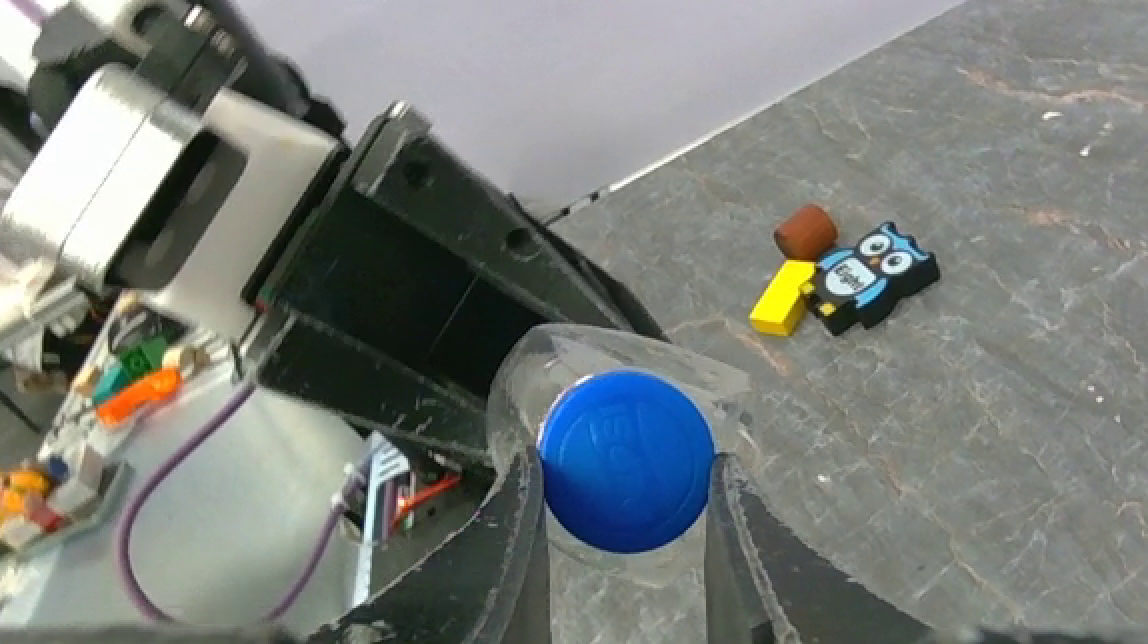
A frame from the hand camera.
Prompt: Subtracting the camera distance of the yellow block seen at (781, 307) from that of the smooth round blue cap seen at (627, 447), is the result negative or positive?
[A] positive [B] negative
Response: B

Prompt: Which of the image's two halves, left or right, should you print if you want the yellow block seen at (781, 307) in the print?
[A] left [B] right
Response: B

